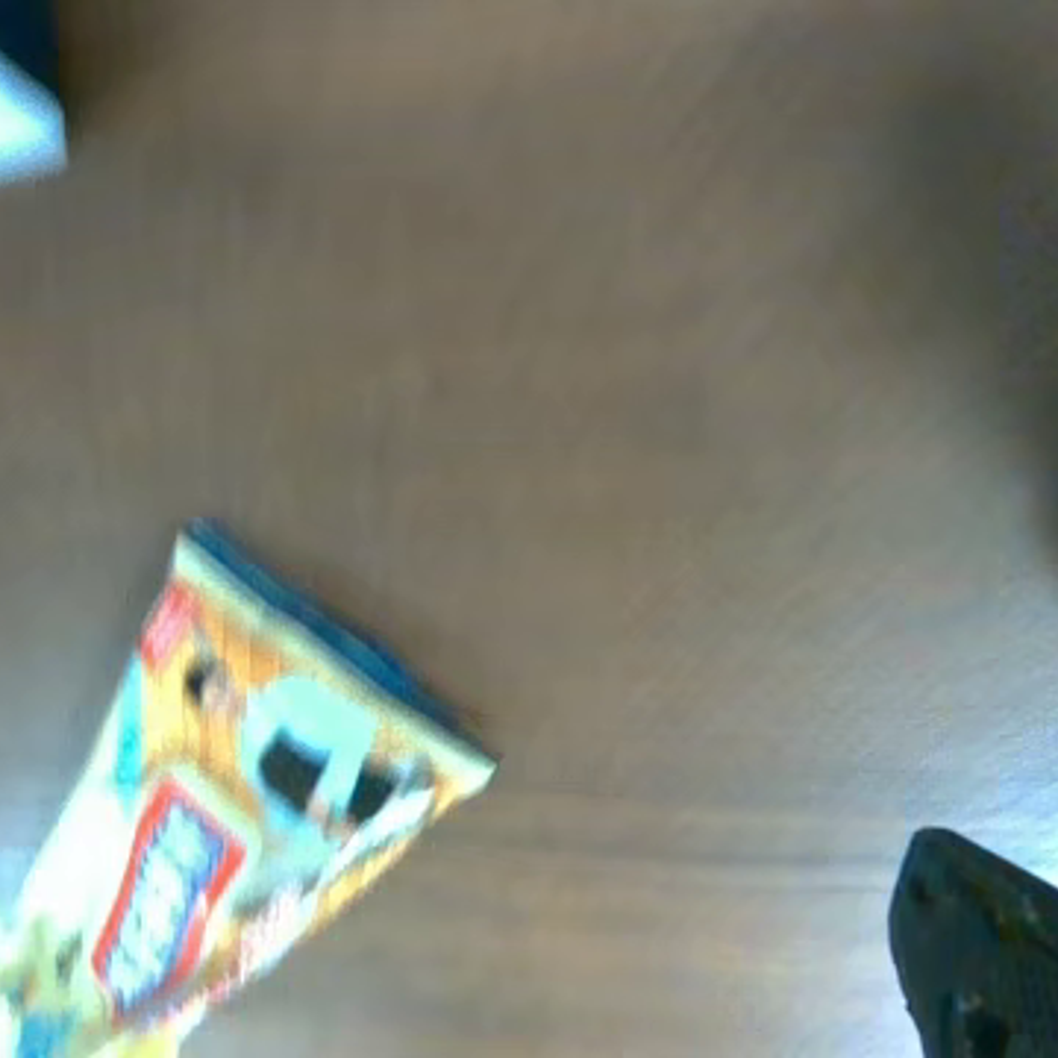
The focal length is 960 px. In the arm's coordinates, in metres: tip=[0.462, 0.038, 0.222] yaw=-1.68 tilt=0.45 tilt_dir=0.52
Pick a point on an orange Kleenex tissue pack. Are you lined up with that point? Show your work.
Orange Kleenex tissue pack: pixel (280, 759)
Spot straight below the gripper: (620, 585)
Error right in the image ~ -0.105 m
Error up in the image ~ -0.058 m
Image right, in the arm's axes = (cos(yaw), sin(yaw)) = (cos(-1.68), sin(-1.68)) = (-0.109, -0.994)
Image up, in the arm's axes = (-sin(yaw), cos(yaw)) = (0.994, -0.109)
Move = error right * image right + error up * image up = -0.105 * (-0.109, -0.994) + (-0.058) * (0.994, -0.109) = (-0.046, 0.111) m
Goal = tip + move = (0.462, 0.038) + (-0.046, 0.111) = (0.416, 0.149) m
Distance to move = sqrt((-0.046)**2 + 0.111**2) = 0.120 m
Lined up (within 0.02 m)? 0.120 >= 0.02, so no
